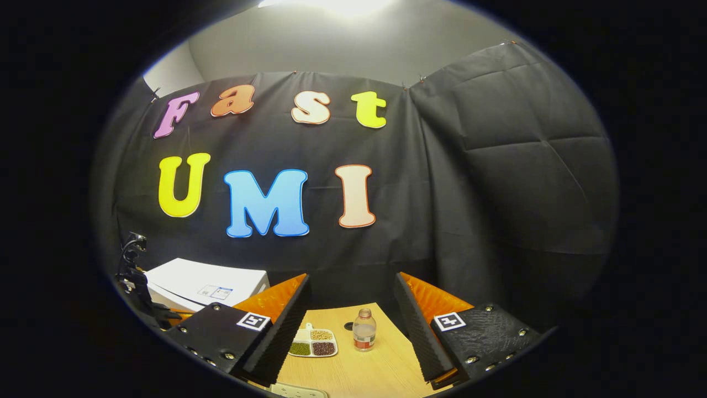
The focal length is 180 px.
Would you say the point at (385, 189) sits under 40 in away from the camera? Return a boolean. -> True
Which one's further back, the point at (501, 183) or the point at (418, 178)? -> The point at (418, 178) is farther.
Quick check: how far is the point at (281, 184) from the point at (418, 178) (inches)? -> Around 23.0 in, point to point.
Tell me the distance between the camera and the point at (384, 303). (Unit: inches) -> The camera is 27.8 in from the point at (384, 303).
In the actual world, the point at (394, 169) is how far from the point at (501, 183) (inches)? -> I'd say 19.0 in.
